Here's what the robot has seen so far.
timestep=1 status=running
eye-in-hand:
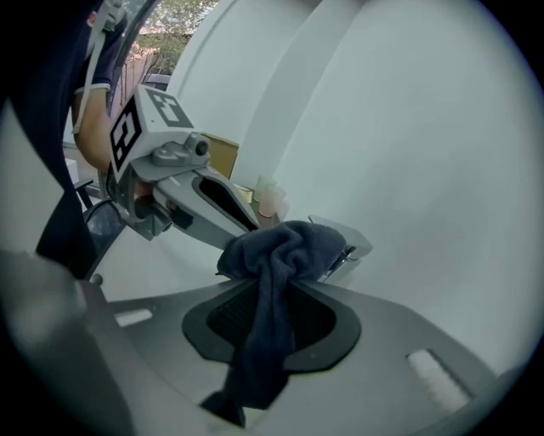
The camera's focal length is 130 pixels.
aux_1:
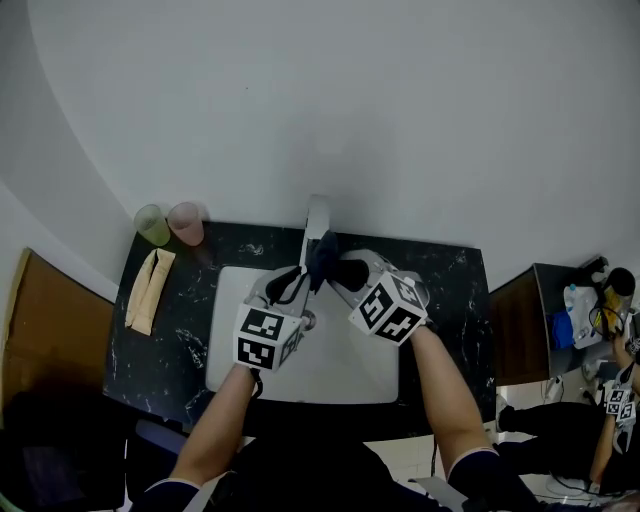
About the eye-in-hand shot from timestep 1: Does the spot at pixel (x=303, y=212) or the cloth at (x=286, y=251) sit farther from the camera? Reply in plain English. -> The spot at pixel (x=303, y=212) is further away.
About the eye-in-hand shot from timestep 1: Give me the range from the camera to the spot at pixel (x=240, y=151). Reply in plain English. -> About 532 millimeters from the camera.
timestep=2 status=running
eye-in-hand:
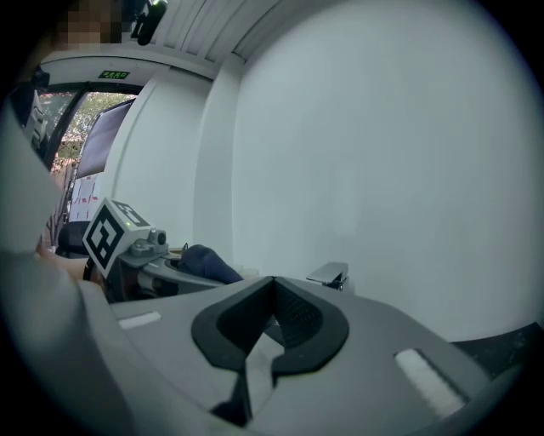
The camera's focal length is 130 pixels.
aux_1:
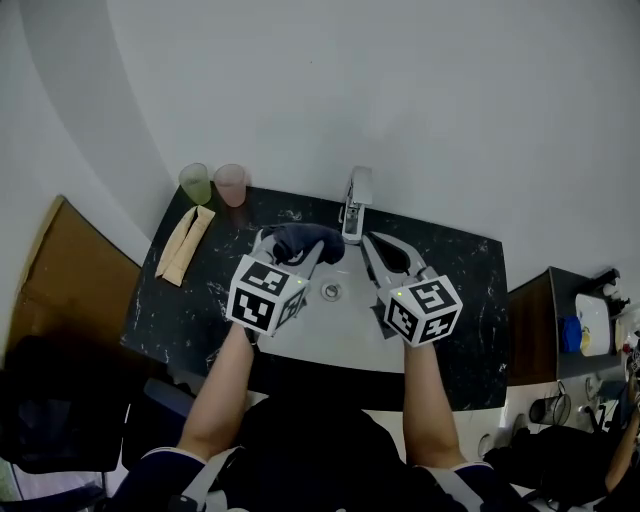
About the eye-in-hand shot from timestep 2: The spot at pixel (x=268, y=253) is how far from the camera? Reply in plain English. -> Estimated at 440 millimeters.
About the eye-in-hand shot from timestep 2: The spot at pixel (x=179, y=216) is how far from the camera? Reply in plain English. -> It's about 731 millimeters away.
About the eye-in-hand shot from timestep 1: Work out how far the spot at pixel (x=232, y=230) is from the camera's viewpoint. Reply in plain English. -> 101 millimeters from the camera.
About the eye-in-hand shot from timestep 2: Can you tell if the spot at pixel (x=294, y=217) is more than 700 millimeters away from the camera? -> nope
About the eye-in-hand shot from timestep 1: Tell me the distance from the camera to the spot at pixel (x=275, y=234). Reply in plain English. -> The depth is 105 millimeters.
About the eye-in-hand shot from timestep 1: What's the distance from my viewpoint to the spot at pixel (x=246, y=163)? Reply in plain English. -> Roughly 563 millimeters from the viewpoint.
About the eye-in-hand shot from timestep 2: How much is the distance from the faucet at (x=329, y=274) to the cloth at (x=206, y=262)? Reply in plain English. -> It comes to 180 millimeters.
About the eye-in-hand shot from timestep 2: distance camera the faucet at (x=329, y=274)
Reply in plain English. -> It's about 184 millimeters away.
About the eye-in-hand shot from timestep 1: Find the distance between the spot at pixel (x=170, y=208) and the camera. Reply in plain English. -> About 87 millimeters from the camera.
